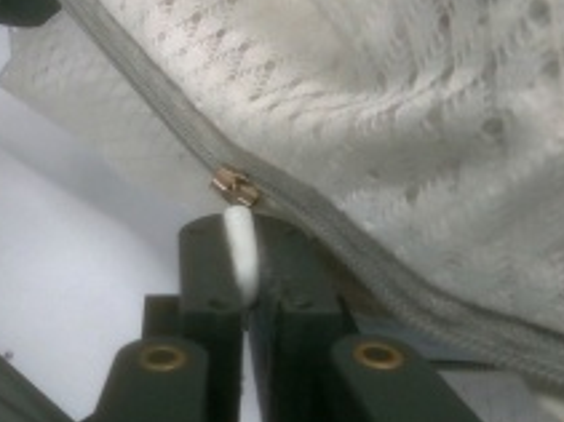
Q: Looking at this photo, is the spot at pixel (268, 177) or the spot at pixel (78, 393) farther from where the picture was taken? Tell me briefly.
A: That's the spot at pixel (78, 393).
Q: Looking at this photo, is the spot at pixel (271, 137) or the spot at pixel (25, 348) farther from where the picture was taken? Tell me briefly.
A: That's the spot at pixel (25, 348).
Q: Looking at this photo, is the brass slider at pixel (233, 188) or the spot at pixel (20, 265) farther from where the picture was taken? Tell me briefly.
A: That's the spot at pixel (20, 265).
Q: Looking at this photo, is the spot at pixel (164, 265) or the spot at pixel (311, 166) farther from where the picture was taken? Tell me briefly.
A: That's the spot at pixel (164, 265).
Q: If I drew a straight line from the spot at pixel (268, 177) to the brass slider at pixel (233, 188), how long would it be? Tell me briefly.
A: Somewhere around 0.012 metres.
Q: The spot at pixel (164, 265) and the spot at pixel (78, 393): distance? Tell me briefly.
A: Best guess: 0.052 metres.
